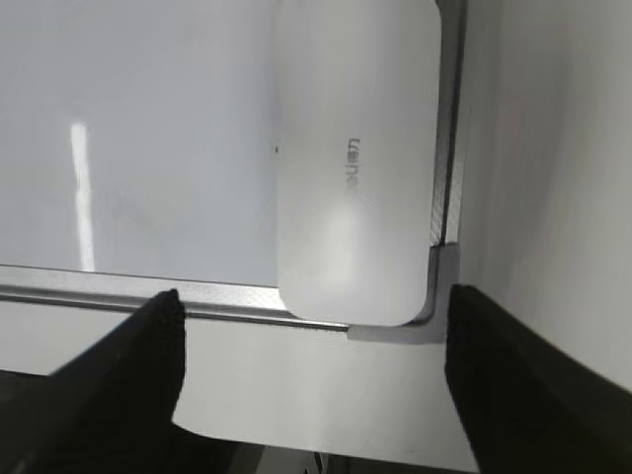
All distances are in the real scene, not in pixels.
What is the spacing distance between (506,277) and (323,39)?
0.140 m

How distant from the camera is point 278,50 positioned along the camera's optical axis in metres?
0.204

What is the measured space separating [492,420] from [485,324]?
18 millimetres

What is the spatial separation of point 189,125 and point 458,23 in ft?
0.428

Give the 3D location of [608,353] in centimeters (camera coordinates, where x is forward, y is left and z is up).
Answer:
(23.6, -14.0, -6.5)

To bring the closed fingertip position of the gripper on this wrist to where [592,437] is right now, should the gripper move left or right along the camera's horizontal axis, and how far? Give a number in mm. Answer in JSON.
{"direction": "right", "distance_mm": 36}

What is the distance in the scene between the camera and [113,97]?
0.765ft

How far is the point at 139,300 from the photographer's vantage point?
0.248 metres

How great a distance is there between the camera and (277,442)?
0.265 meters

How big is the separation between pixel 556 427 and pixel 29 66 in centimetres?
26.2

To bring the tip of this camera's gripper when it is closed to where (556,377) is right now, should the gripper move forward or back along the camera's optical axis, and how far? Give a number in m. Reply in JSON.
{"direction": "back", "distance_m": 0.043}

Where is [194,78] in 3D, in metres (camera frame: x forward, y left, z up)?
(0.227, 0.058, 0.066)

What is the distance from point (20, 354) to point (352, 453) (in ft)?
0.632

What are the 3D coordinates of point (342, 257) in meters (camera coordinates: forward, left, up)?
(0.211, -0.010, -0.017)

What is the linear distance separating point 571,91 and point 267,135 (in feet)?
0.455

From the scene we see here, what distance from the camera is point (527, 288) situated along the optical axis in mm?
235

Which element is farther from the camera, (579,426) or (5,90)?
(5,90)

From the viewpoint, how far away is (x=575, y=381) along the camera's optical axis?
0.252ft

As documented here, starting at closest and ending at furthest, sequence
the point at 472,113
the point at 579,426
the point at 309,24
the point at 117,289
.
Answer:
1. the point at 579,426
2. the point at 309,24
3. the point at 472,113
4. the point at 117,289

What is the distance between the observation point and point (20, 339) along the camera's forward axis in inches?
10.73

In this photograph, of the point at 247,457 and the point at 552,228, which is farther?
the point at 247,457

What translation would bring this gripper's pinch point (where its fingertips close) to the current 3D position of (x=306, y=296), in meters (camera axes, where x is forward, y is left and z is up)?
(0.096, 0.004, -0.010)

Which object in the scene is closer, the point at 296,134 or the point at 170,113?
the point at 296,134

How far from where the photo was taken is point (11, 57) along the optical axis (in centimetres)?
23.6

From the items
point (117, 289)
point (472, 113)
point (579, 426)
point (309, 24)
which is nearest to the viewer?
point (579, 426)

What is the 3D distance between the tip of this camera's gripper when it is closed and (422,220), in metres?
0.097

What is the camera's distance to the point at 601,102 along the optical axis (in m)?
0.218
